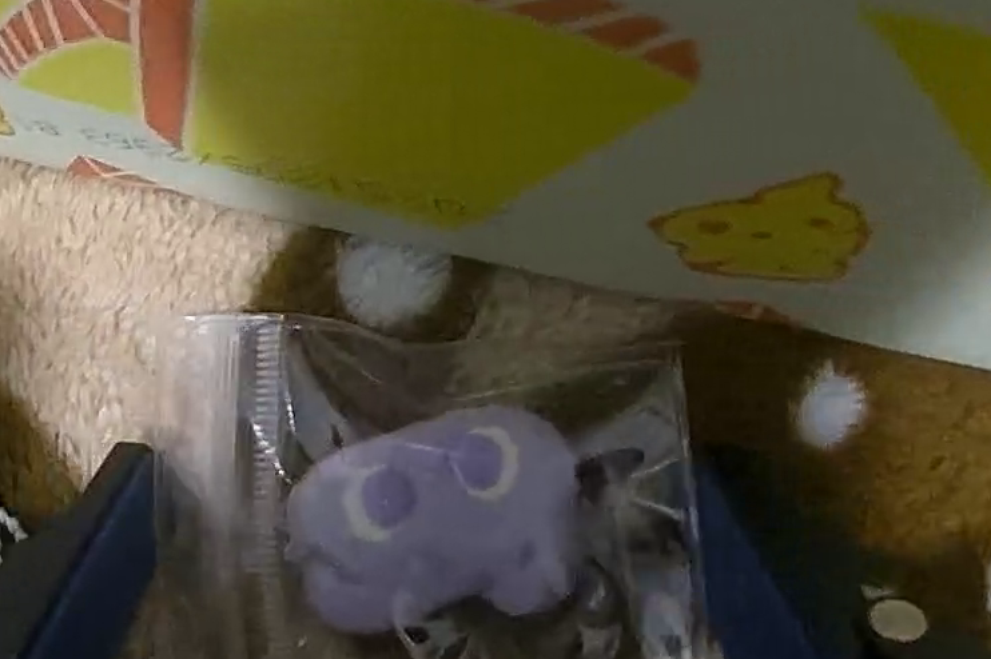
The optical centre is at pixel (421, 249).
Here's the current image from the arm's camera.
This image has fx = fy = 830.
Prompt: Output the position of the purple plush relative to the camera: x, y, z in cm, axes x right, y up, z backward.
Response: (0.0, -3.7, -10.5)

